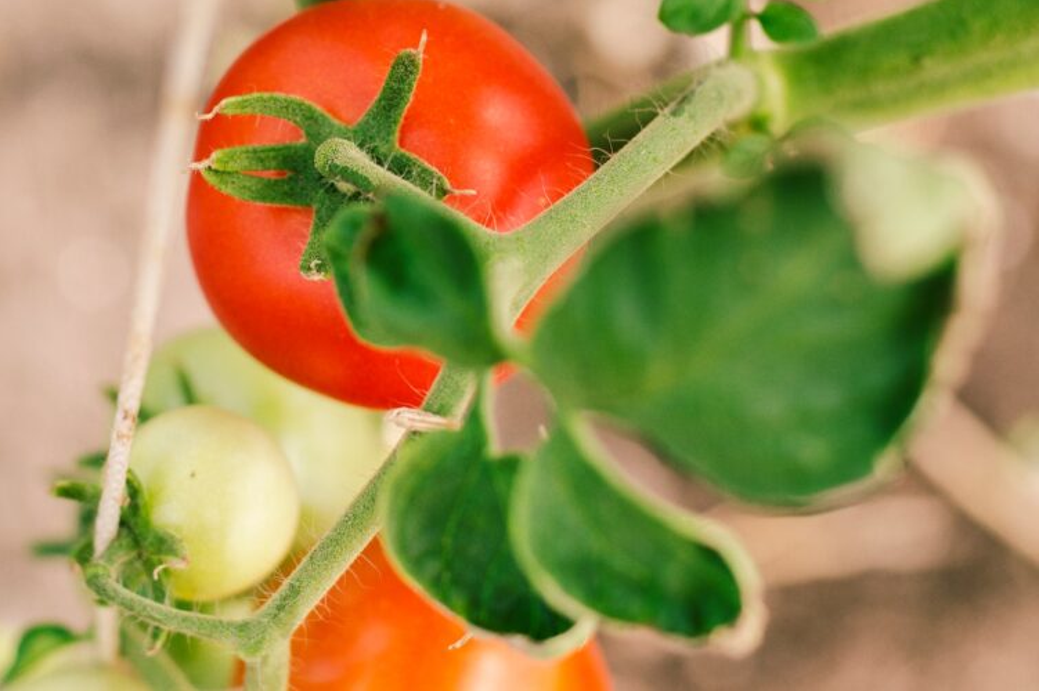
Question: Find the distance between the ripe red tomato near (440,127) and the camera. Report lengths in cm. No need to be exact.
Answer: approx. 21 centimeters

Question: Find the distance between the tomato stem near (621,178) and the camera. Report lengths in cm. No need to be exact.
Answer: approx. 19 centimeters

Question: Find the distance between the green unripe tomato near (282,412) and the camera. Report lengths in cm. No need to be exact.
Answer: approx. 26 centimeters

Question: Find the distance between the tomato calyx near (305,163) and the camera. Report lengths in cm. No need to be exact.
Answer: approx. 21 centimeters

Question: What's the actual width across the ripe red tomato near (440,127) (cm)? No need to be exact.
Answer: approx. 5 centimeters

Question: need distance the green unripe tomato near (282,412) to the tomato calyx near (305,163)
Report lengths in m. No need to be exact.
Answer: approx. 0.06 meters

